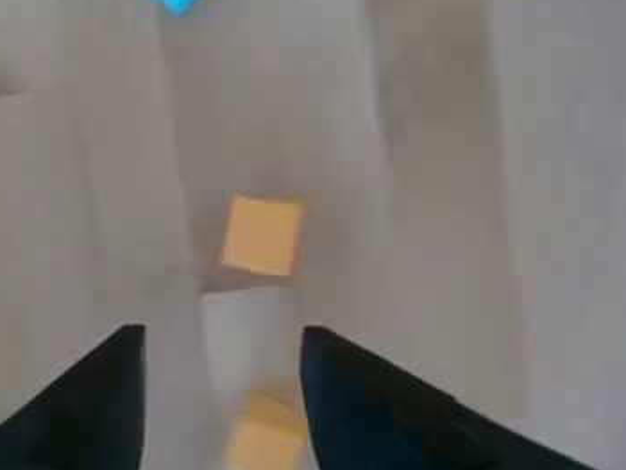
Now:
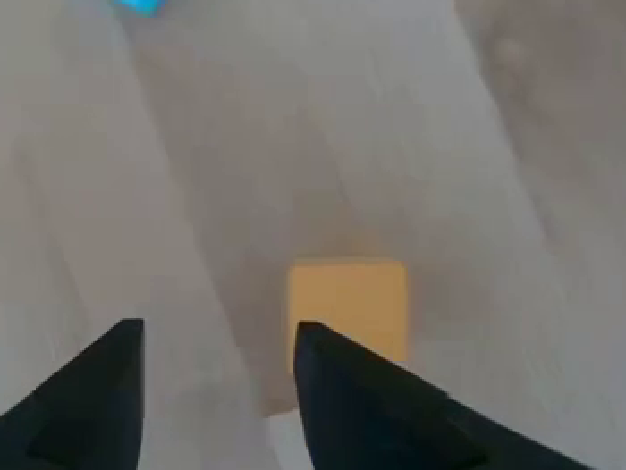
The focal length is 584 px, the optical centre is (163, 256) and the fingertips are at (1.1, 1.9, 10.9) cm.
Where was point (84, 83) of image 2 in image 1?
[125, 51]
